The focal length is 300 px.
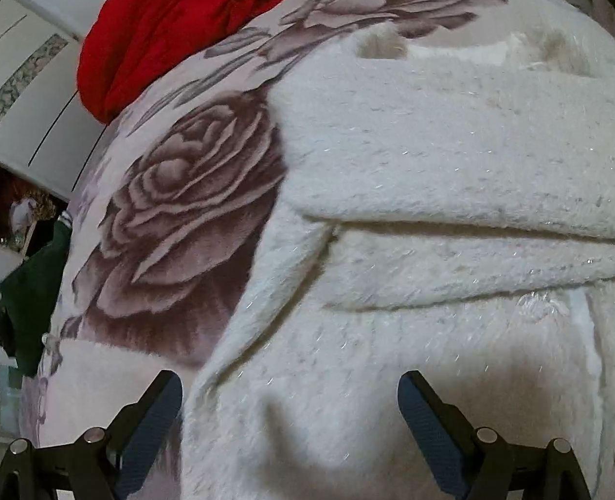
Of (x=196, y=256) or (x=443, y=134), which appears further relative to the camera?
(x=196, y=256)

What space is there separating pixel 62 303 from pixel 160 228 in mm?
338

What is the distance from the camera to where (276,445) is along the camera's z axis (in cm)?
14.8

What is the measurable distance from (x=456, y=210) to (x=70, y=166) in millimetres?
1601

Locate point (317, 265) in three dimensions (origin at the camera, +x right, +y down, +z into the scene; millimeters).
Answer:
(6, 10, 192)

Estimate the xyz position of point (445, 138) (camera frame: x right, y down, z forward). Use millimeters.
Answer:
(92, -77, 175)

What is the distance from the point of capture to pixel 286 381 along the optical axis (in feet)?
0.540

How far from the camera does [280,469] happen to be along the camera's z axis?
14.0cm

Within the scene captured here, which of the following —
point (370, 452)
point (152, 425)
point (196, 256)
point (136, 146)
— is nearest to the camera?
point (152, 425)

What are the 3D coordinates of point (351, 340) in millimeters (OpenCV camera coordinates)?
(26, 51, 164)

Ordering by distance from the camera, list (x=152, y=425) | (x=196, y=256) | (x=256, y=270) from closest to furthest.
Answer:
(x=152, y=425) → (x=256, y=270) → (x=196, y=256)

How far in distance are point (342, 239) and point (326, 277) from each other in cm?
2.6

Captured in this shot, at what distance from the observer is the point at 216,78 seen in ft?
1.645

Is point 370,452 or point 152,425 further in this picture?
point 370,452

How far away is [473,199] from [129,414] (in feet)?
0.631

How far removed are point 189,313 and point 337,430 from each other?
167 mm

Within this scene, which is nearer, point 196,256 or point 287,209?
point 287,209

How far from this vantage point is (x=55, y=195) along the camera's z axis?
1.059 meters

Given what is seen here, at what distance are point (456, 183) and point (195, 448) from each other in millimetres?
238

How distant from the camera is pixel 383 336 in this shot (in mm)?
159

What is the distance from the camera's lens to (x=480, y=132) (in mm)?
169

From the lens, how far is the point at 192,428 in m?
0.163

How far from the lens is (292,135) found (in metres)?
0.221
